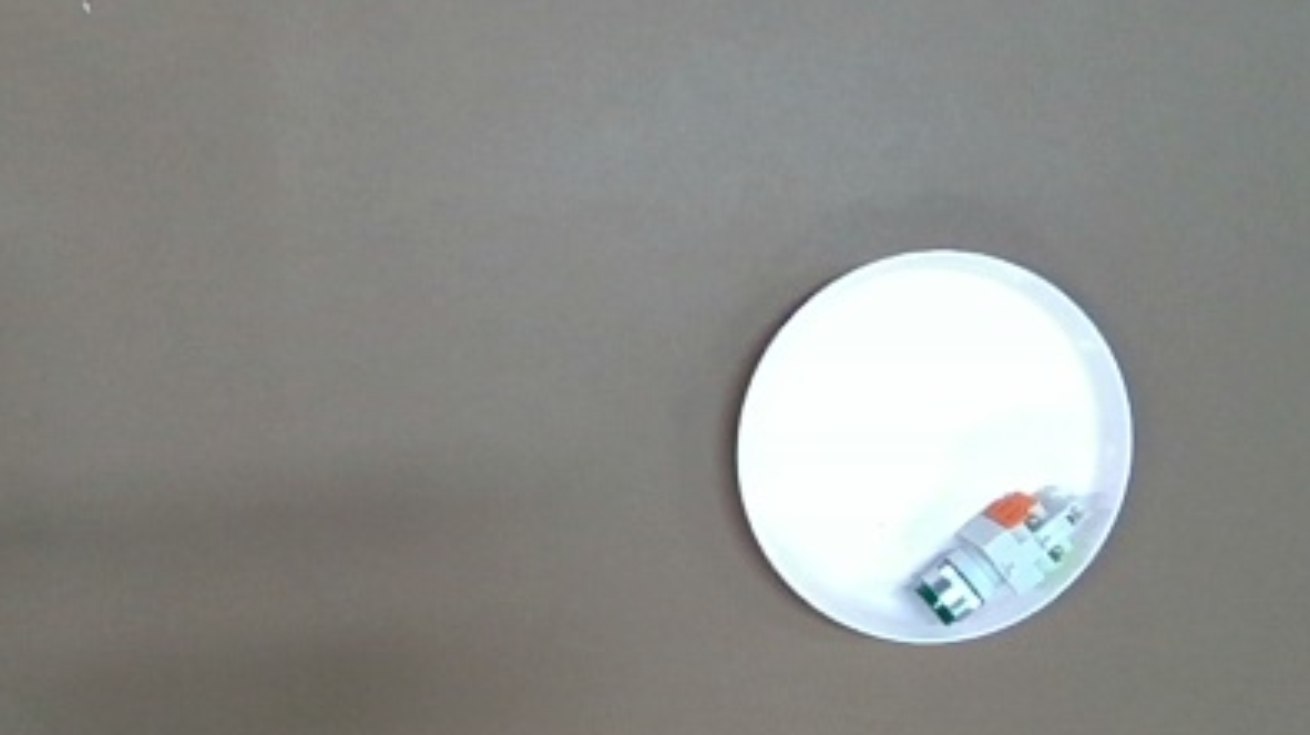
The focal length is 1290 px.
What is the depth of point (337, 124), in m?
0.601
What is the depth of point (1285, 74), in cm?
59.3
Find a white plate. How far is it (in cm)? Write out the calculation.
Location: (939, 380)
Endpoints: (739, 447), (1132, 447)
Apparent span = 1132 - 739 = 393 px
True span: about 18.4 cm
Depth = focal length * true span / apparent span = 1290 * 18.4 / 393 = 60.4 cm
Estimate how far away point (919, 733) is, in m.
0.632
